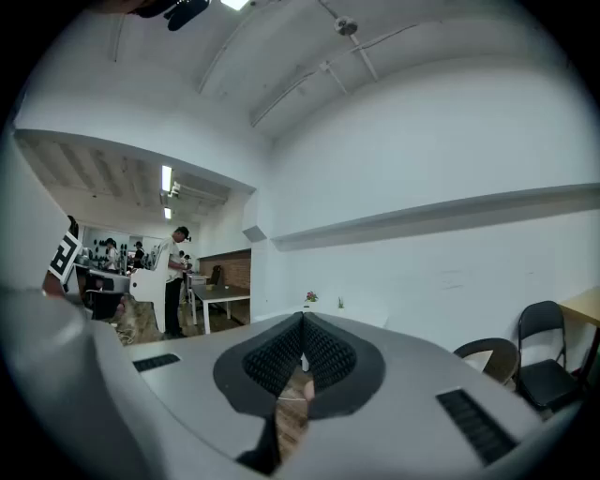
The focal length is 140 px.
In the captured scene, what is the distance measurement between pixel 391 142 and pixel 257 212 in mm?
1608

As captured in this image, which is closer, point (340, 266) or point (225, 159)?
point (340, 266)

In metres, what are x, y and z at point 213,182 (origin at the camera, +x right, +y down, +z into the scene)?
(-2.386, -1.578, 3.316)

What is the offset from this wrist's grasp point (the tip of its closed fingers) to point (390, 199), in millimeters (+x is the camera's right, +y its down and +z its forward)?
(650, -354, 802)

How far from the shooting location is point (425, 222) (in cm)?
85.3

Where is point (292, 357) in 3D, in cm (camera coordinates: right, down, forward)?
(-0.7, 8.8, 8.9)

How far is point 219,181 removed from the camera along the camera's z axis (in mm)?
1644

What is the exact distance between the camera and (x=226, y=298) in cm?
176.9

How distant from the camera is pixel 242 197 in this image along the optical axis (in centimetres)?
282.8

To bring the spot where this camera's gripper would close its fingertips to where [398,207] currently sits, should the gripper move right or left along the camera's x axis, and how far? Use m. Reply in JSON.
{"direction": "right", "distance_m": 0.686}

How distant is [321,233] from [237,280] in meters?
2.217

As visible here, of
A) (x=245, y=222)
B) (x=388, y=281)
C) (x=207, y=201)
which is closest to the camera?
(x=388, y=281)

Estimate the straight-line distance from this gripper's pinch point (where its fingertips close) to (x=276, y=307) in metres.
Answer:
1.795

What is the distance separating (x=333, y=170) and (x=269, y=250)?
1.184 meters

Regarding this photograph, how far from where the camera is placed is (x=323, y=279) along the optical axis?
137.0 cm

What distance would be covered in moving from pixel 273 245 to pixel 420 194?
1.609 m

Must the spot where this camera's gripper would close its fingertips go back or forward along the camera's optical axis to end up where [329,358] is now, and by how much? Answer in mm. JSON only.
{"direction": "back", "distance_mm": 33}

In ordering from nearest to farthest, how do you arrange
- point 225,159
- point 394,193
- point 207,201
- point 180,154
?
point 394,193
point 180,154
point 225,159
point 207,201

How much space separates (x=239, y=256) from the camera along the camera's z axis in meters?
2.830

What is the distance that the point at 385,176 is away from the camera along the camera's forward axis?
942 mm

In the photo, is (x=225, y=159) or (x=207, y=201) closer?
(x=225, y=159)

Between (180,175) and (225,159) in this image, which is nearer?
(225,159)

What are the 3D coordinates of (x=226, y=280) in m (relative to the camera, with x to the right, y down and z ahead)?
(-1.850, 0.989, 3.185)

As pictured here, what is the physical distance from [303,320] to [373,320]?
1.050 metres

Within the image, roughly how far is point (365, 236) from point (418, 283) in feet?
1.846

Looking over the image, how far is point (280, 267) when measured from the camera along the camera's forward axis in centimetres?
181.8

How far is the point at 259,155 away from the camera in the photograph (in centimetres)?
193.6
